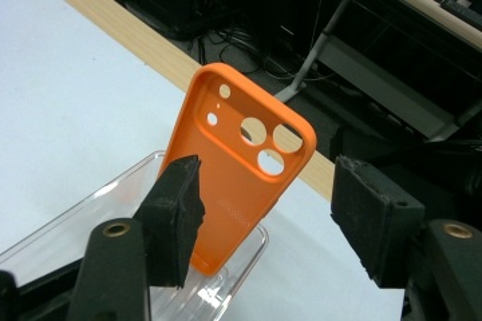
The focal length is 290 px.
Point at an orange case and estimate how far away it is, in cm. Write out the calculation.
Position in the image: (243, 189)
Endpoints: (172, 135), (269, 208)
Size in pixels = sqrt((269 - 172)^2 + (208 - 135)^2) = 121 px
True size ≈ 7.3 cm
Distance = focal length * true size / size in pixels = 290 * 7.3 / 121 = 17.5 cm
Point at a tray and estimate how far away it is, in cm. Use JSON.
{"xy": [51, 248], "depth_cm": 20.9}
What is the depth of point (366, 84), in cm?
149.0
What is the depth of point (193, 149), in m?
0.183
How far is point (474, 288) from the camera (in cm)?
4.8
